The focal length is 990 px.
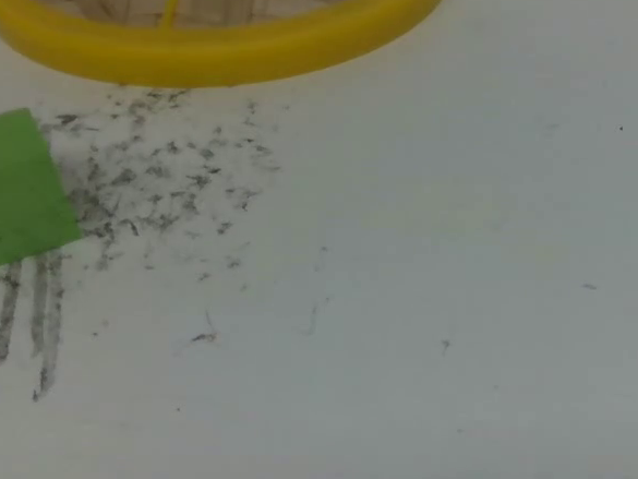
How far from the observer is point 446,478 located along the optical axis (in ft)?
0.843

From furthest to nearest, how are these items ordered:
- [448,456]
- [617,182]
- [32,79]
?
[32,79], [617,182], [448,456]

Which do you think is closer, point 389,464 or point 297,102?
point 389,464

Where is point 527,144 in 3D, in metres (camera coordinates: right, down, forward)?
(0.079, -0.036, 0.371)

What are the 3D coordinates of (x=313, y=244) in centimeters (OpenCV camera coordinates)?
(-0.2, 0.2, 33.8)

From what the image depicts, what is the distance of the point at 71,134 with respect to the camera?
0.405 metres

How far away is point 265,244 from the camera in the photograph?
1.119 feet

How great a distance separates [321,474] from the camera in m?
0.263

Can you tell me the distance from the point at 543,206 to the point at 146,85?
0.178 meters

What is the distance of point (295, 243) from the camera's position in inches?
13.36

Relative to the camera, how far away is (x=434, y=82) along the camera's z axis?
0.413 metres

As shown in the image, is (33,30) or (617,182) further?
(33,30)

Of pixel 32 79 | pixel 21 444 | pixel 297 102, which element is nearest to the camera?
pixel 21 444

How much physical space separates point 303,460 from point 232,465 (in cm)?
1.9

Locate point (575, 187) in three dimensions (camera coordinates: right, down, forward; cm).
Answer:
(9.2, -1.9, 34.9)

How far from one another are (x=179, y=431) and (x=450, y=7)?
26.2cm

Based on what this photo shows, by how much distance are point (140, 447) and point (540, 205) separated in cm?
15.7

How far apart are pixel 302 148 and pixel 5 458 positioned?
0.160 metres

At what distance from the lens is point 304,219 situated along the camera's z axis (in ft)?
1.147

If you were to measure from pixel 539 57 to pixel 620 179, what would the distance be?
0.091 metres

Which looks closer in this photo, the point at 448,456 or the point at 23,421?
the point at 448,456

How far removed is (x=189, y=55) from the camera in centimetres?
41.7

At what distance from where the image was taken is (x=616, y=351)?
0.932ft
